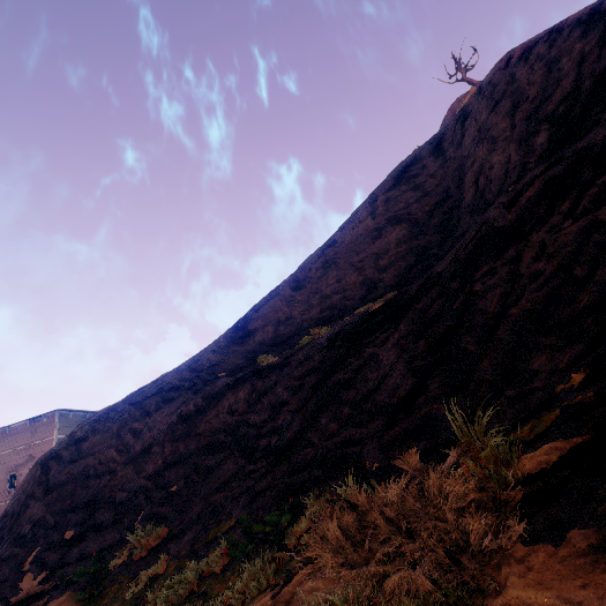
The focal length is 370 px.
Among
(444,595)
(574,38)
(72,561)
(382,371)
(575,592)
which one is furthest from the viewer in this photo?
(72,561)

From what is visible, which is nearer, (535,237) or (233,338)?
(535,237)

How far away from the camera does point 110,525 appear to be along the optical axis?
9474 millimetres

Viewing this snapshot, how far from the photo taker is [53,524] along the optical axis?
10.6 m

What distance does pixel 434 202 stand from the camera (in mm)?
12366

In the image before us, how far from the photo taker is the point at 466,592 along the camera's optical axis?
1.74m

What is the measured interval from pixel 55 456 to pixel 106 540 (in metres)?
6.60

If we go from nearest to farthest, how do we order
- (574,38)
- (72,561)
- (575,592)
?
(575,592), (574,38), (72,561)

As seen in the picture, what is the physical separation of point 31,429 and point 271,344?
3119 centimetres

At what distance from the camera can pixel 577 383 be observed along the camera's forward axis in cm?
275

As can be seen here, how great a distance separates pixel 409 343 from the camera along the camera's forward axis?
639 centimetres

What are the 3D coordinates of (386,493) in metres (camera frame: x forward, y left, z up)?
(2.82, -0.64, -1.43)

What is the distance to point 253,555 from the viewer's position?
485 centimetres

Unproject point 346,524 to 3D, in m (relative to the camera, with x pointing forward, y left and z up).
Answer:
(2.43, -0.29, -1.41)

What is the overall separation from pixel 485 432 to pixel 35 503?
14.0 m

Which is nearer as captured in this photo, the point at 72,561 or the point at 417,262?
the point at 72,561

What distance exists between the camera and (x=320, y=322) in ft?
43.9

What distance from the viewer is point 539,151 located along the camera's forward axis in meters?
7.26

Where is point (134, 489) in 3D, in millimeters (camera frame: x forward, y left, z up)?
(10376, 4405, -4918)

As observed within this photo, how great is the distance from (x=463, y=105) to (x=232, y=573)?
50.2 feet

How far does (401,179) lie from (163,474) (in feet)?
42.1

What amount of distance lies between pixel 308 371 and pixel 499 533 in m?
7.38

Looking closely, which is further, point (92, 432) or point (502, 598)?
point (92, 432)
